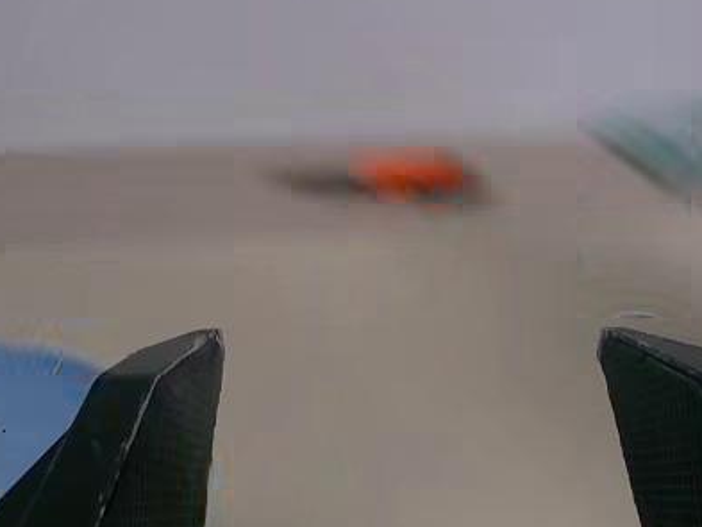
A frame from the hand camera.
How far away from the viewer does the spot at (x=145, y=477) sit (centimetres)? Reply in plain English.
Approximately 6.8 centimetres.
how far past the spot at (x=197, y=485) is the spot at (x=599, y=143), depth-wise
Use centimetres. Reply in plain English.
About 59.8 centimetres further away.
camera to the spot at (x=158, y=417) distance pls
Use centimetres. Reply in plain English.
Its depth is about 7.3 centimetres.
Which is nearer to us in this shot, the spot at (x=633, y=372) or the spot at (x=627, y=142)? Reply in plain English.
The spot at (x=633, y=372) is nearer.
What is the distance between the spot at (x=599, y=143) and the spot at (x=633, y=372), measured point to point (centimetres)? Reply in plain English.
Around 63.8 centimetres.
